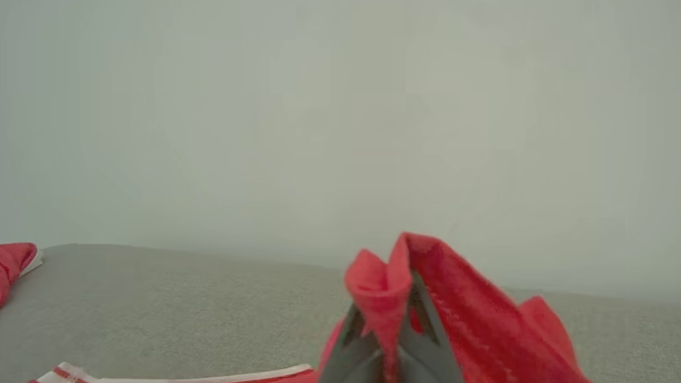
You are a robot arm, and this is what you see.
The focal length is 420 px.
(1) Along the viewing direction, how far away is pixel (x=530, y=229) in m?
Solution: 0.474
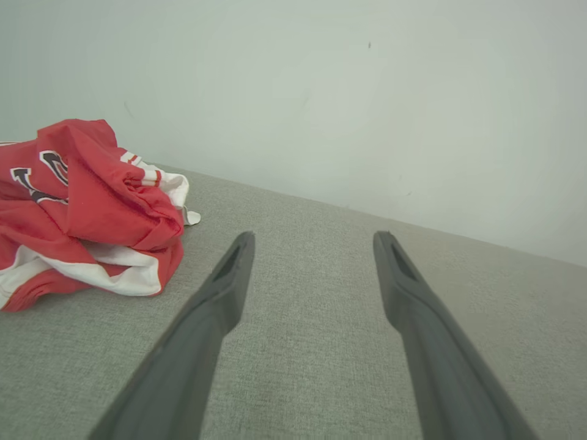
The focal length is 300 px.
(2) Along the viewing direction, how far away is pixel (x=565, y=277) in m?
Solution: 0.465
